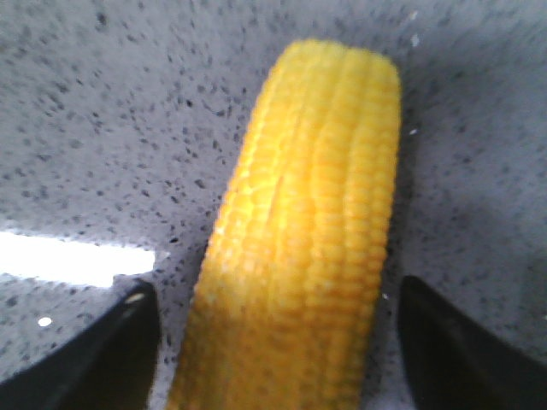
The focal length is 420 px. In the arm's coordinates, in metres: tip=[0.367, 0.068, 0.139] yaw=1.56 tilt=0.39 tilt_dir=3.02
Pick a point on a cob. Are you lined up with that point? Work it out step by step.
Cob: at (308, 248)
Going straight down, the gripper lands at: (279, 309)
Gap right in the image ≈ 0.006 m
Gap up in the image ≈ 0.019 m
Image right, in the arm's axes = (cos(yaw), sin(yaw)) = (cos(1.56), sin(1.56)) = (0.011, 1.000)
Image up, in the arm's axes = (-sin(yaw), cos(yaw)) = (-1.000, 0.011)
Move = gap right × image right + gap up × image up = 0.006 × (0.011, 1.000) + 0.019 × (-1.000, 0.011) = (-0.019, 0.006) m
Target = tip + move = (0.367, 0.068) + (-0.019, 0.006) = (0.348, 0.074) m
Length of the move = √((-0.019)² + 0.006²) = 0.01992 m
Lined up (within 0.02 m)? 0.01992 < 0.02, so yes
